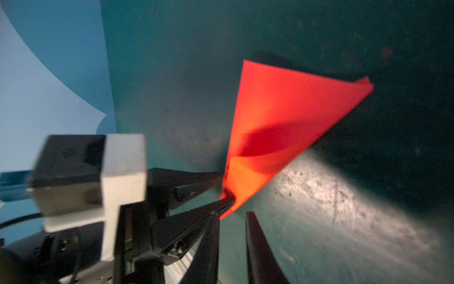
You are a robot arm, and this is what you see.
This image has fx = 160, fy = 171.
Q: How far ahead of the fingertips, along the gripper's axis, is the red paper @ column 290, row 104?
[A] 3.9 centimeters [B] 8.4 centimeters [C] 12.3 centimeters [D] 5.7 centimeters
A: [D]
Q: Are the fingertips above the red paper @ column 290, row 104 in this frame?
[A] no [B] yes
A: [A]
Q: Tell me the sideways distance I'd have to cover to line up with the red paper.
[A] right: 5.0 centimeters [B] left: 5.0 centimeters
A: [A]
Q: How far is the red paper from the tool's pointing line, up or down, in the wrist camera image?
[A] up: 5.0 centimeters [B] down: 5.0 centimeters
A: [A]
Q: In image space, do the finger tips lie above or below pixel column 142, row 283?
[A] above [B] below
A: [A]
